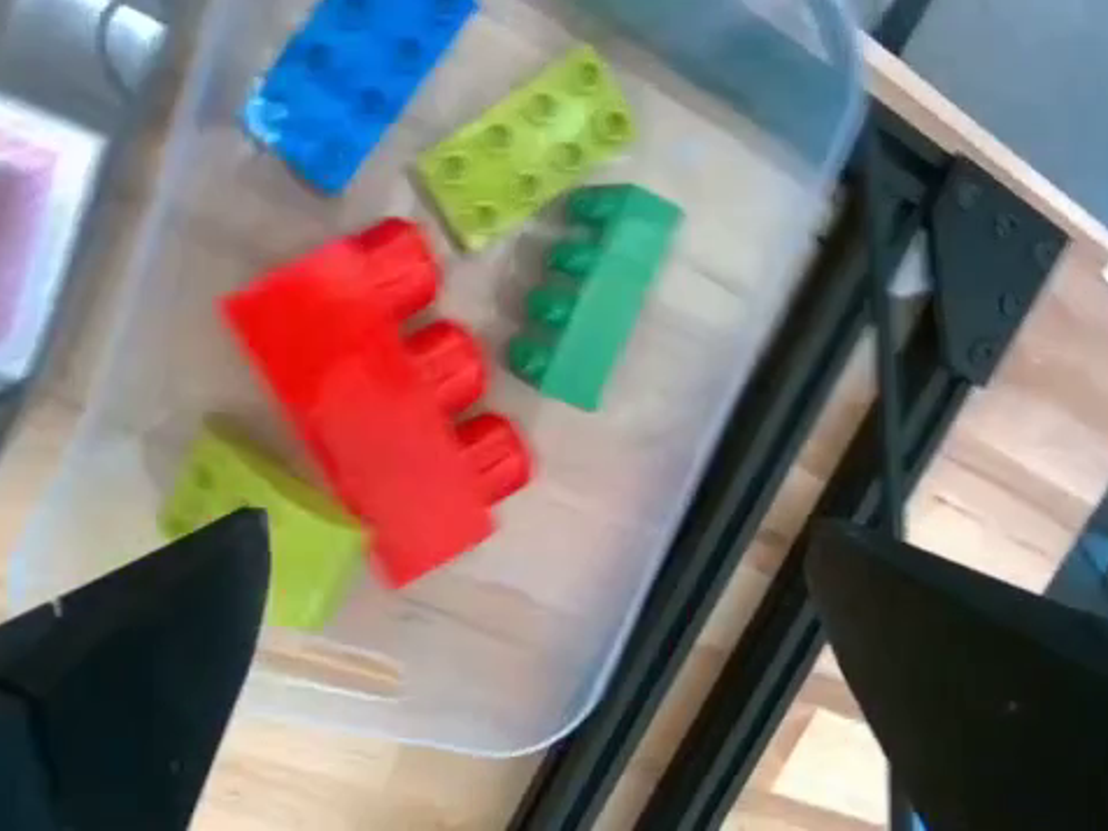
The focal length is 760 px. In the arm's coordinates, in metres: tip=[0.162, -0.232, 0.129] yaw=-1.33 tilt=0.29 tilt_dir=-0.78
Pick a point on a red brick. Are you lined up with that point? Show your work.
Red brick: at (382, 424)
Where the gripper would land: (419, 407)
Gap right in the picture ≈ -0.010 m
Gap up in the picture ≈ -0.004 m
Picture right, in the arm's axes = (cos(yaw), sin(yaw)) = (cos(-1.33), sin(-1.33)) = (0.238, -0.971)
Picture up, in the arm's axes = (-sin(yaw), cos(yaw)) = (0.971, 0.238)
Move = gap right * picture right + gap up * picture up = -0.010 * (0.238, -0.971) + (-0.004) * (0.971, 0.238) = (-0.006, 0.009) m
Target = tip + move = (0.162, -0.232) + (-0.006, 0.009) = (0.156, -0.223) m
Distance to move = sqrt((-0.006)^2 + 0.009^2) = 0.011 m
Lined up (within 0.02 m)? 0.011 < 0.02, so yes
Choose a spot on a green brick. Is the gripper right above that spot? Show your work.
Green brick: at (594, 282)
Where the gripper would land: (419, 407)
Gap right in the picture ≈ 0.052 m
Gap up in the picture ≈ 0.034 m
Picture right, in the arm's axes = (cos(yaw), sin(yaw)) = (cos(-1.33), sin(-1.33)) = (0.238, -0.971)
Picture up, in the arm's axes = (-sin(yaw), cos(yaw)) = (0.971, 0.238)
Move = gap right * picture right + gap up * picture up = 0.052 * (0.238, -0.971) + 0.034 * (0.971, 0.238) = (0.045, -0.042) m
Target = tip + move = (0.162, -0.232) + (0.045, -0.042) = (0.207, -0.274) m
Distance to move = sqrt(0.045^2 + (-0.042)^2) = 0.062 m
Lined up (within 0.02 m)? 0.062 >= 0.02, so no
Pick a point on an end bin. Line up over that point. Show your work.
End bin: at (753, 343)
Where the gripper would land: (419, 407)
Gap right in the picture ≈ 0.129 m
Gap up in the picture ≈ 0.010 m
Picture right, in the arm's axes = (cos(yaw), sin(yaw)) = (cos(-1.33), sin(-1.33)) = (0.238, -0.971)
Picture up, in the arm's axes = (-sin(yaw), cos(yaw)) = (0.971, 0.238)
Move = gap right * picture right + gap up * picture up = 0.129 * (0.238, -0.971) + 0.010 * (0.971, 0.238) = (0.040, -0.123) m
Target = tip + move = (0.162, -0.232) + (0.040, -0.123) = (0.202, -0.355) m
Distance to move = sqrt(0.040^2 + (-0.123)^2) = 0.129 m
Lined up before the move (within 0.02 m)? 0.129 >= 0.02, so no
